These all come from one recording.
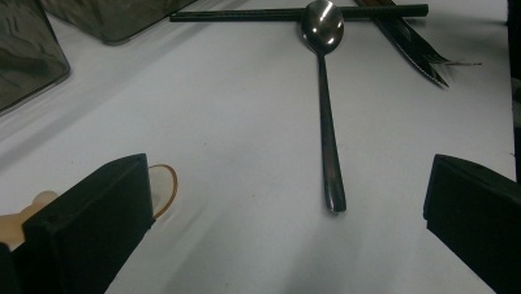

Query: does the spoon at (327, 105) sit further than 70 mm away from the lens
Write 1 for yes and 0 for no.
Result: 1
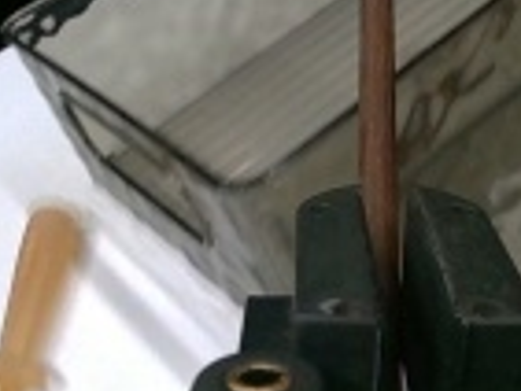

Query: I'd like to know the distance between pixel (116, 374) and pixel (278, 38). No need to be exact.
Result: The Euclidean distance from pixel (116, 374) to pixel (278, 38) measures 182 mm.
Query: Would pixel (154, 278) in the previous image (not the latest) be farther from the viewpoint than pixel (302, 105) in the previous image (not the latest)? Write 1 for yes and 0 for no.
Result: 0
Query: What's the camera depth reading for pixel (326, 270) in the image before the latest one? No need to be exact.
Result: The camera sees pixel (326, 270) in the image before the latest one at a depth of 124 mm.
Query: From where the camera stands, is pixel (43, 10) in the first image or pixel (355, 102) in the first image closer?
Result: From the camera's viewpoint, the closer of pixel (43, 10) in the first image and pixel (355, 102) in the first image is pixel (43, 10) in the first image.
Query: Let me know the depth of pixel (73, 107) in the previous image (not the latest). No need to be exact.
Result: From where the picture was taken, pixel (73, 107) in the previous image (not the latest) is about 159 mm away.
